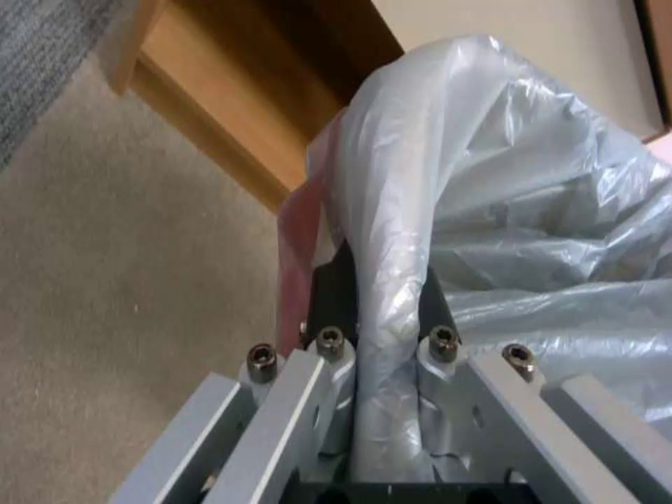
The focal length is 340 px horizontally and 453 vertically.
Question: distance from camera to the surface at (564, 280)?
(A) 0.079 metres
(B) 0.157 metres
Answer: B

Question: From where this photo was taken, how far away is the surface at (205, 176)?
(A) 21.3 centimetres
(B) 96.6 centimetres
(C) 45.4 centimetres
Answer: C

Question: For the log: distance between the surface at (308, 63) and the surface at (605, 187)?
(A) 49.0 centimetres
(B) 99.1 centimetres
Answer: A

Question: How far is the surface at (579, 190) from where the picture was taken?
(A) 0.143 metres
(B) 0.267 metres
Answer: A

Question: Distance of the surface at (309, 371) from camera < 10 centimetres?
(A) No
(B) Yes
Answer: B

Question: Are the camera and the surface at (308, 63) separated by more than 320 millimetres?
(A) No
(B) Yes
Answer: B

